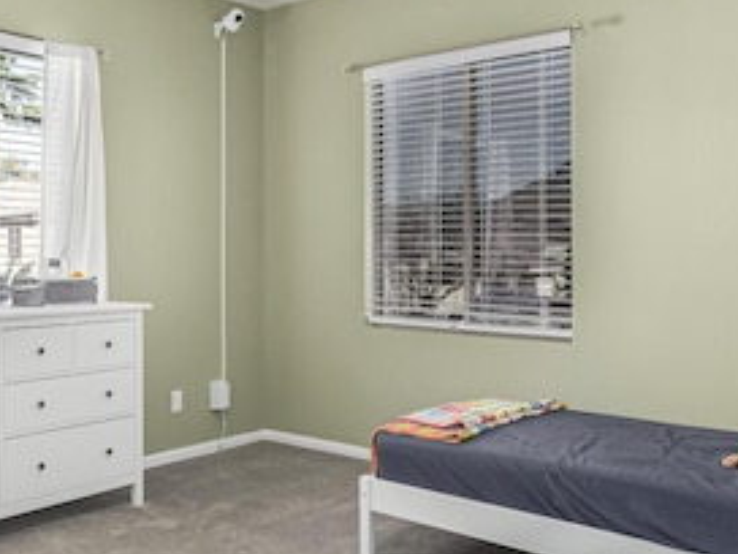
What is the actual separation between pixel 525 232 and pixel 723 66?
113 cm

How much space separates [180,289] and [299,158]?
112 centimetres

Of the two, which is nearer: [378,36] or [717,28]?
[717,28]

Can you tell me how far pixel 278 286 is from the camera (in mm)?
5332

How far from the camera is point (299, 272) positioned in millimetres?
5233

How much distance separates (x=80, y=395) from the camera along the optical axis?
3632 millimetres

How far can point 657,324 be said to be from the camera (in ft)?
13.3

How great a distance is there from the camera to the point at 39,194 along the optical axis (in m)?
4.00

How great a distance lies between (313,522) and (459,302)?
148 centimetres

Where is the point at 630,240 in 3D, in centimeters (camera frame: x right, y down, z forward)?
(116, -18, 409)

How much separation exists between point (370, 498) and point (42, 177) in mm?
2209

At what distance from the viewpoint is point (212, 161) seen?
16.4ft

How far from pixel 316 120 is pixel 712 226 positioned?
2.28m

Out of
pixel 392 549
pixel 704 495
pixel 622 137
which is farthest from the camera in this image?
pixel 622 137

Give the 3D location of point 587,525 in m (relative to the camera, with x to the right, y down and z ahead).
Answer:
(0.68, 0.79, 2.89)

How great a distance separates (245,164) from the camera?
17.2 feet

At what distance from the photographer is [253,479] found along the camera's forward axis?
443 cm

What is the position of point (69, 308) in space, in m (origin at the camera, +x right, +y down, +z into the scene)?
(-1.32, 0.14, 3.57)

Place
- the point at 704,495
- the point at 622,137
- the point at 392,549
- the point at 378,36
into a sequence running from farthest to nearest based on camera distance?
the point at 378,36
the point at 622,137
the point at 392,549
the point at 704,495

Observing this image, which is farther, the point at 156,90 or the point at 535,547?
the point at 156,90

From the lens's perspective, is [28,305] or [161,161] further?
[161,161]

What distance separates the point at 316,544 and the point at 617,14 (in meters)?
2.73

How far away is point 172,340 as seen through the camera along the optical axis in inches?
188
